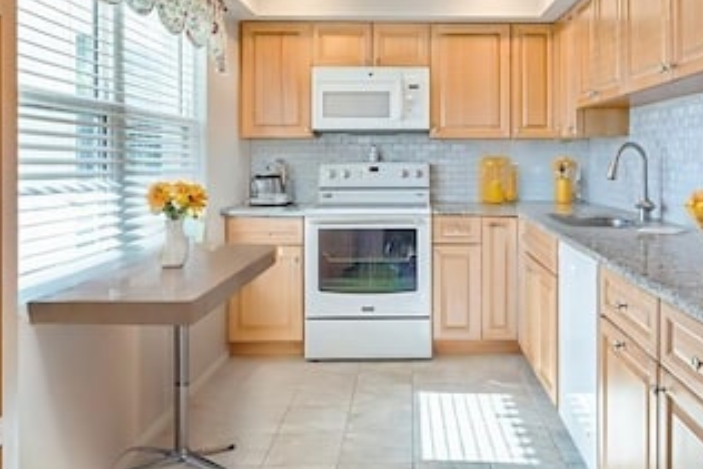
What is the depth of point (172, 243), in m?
2.63
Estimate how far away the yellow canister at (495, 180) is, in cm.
456.6
